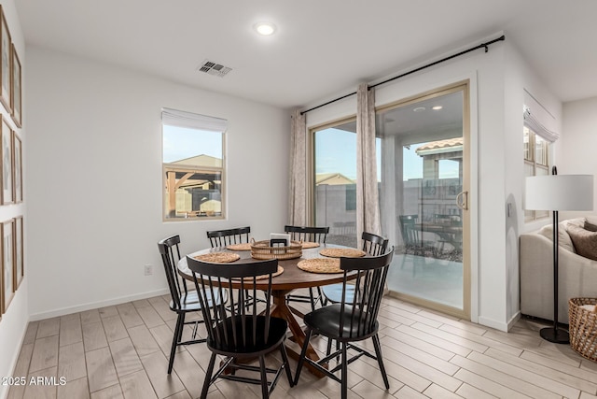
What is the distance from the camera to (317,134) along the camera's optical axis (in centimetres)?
470

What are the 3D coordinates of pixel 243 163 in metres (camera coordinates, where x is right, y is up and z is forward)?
(-0.81, 0.53, 4.40)

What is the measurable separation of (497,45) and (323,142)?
246cm

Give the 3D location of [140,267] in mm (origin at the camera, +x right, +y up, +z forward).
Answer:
(-1881, -810, 3523)

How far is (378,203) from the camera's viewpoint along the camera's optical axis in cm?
367

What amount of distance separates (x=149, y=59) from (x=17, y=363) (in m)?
2.91

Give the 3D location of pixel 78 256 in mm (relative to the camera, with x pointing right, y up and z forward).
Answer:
(-2334, -605, 3146)

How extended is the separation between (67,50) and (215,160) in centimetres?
193

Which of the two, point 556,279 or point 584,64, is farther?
point 584,64

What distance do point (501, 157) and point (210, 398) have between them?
2.97m

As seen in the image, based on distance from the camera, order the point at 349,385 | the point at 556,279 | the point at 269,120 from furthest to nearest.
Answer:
the point at 269,120 → the point at 556,279 → the point at 349,385

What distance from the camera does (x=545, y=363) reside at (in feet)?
7.07

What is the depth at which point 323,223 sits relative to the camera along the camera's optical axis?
15.2 ft

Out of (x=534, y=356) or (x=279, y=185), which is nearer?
(x=534, y=356)

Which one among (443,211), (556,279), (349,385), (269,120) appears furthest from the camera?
(269,120)

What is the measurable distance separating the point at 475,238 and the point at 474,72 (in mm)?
1582

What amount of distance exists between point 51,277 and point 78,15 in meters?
2.48

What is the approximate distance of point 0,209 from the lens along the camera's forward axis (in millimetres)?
1841

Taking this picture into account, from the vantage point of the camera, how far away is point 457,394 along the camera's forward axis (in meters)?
1.80

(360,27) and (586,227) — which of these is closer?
(360,27)

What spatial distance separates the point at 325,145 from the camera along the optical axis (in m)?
4.59

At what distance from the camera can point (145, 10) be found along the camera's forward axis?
7.76 ft

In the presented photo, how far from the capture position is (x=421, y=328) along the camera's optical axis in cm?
274
